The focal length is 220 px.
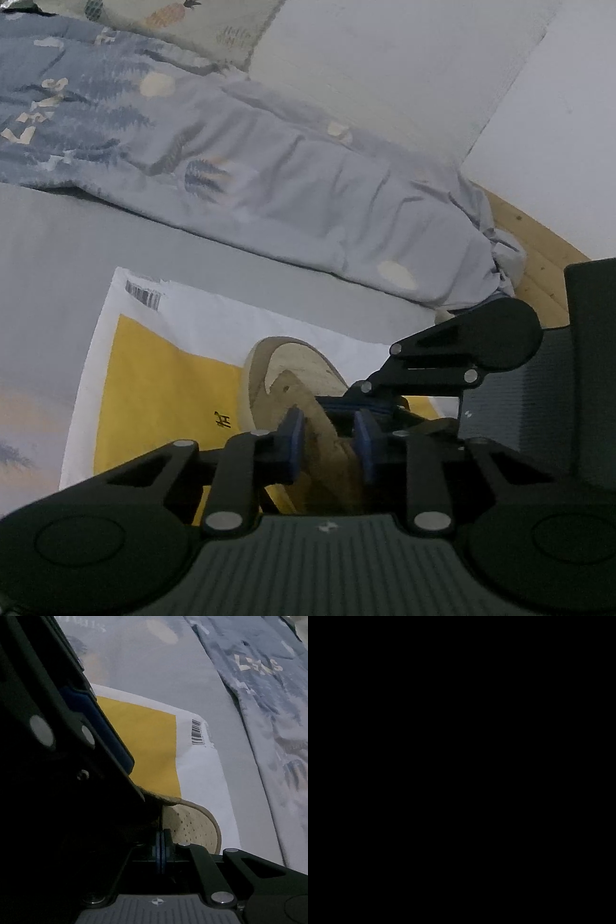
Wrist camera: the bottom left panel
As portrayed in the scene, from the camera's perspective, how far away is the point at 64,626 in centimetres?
23.0

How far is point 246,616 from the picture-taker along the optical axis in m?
0.784

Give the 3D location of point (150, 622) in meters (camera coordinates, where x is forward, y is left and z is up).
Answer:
(0.370, 0.008, 0.298)

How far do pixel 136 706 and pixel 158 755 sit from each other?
6.0cm

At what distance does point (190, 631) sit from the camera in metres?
0.472

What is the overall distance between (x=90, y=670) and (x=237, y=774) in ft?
0.898

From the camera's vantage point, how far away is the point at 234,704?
44.5cm

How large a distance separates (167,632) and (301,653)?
0.897 metres

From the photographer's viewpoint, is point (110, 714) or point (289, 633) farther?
point (289, 633)

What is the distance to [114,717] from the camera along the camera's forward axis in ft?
0.701

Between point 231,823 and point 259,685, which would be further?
point 259,685

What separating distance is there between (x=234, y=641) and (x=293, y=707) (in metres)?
0.293

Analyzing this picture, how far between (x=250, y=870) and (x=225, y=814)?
202 mm

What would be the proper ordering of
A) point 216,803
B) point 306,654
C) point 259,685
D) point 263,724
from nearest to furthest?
1. point 216,803
2. point 263,724
3. point 259,685
4. point 306,654

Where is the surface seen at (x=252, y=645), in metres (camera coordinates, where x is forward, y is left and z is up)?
(0.693, -0.383, 0.496)

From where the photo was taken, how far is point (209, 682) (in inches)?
16.02

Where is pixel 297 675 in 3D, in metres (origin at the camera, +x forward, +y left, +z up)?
(0.636, -0.536, 0.363)

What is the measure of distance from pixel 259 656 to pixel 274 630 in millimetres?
364

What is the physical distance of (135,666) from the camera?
0.286 m

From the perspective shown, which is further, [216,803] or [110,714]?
[216,803]

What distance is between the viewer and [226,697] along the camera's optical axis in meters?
0.432

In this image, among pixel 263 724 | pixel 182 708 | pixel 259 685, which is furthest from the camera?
pixel 259 685

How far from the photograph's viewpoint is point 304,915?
3.8 cm
